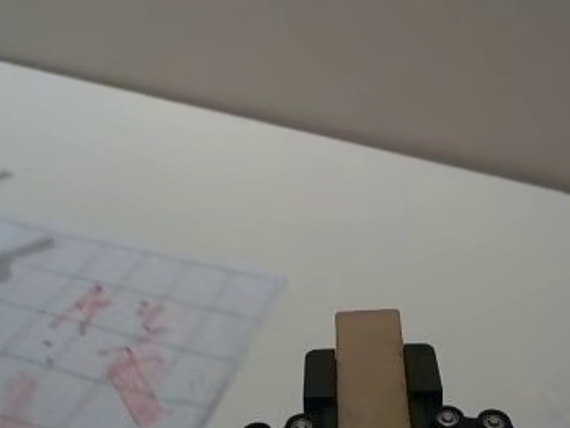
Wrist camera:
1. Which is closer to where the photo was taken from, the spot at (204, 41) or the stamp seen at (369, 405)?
stamp seen at (369, 405)
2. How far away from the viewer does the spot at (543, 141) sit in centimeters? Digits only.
40.4
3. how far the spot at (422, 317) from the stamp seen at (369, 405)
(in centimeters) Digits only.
18.3
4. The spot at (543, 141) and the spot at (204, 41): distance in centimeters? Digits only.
24.7
